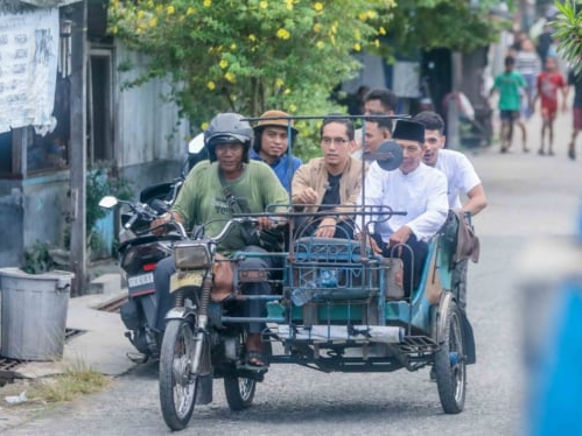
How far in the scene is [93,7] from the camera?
91.1 feet

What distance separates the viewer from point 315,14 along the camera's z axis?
1084 inches

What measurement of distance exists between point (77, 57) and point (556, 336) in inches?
825

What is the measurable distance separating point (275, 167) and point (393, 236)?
10.7ft

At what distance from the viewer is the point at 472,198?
65.2 feet

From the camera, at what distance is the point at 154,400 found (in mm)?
17695

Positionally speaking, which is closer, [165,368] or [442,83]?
[165,368]

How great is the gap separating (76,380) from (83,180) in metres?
6.10

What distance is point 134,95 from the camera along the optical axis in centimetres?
3130

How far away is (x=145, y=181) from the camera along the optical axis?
32.1m

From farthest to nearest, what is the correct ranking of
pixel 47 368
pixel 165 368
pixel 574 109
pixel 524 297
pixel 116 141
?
pixel 574 109, pixel 116 141, pixel 47 368, pixel 165 368, pixel 524 297

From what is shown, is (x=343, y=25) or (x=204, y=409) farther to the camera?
(x=343, y=25)

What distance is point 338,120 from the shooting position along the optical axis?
18.0 m

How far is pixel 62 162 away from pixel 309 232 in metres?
10.0

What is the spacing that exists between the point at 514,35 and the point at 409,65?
2746 centimetres

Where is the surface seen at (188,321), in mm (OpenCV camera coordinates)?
(-586, 590, 15419)

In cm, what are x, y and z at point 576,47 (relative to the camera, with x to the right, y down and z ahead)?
(200, -120, 1889)

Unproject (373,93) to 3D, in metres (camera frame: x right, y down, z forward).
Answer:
(0.70, -1.06, 22.95)

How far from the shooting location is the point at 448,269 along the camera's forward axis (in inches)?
680

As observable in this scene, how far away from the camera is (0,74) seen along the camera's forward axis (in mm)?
21424

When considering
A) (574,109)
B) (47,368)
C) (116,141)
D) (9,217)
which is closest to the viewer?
(47,368)

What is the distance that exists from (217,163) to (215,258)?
1.76m

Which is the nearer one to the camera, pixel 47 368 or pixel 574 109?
pixel 47 368
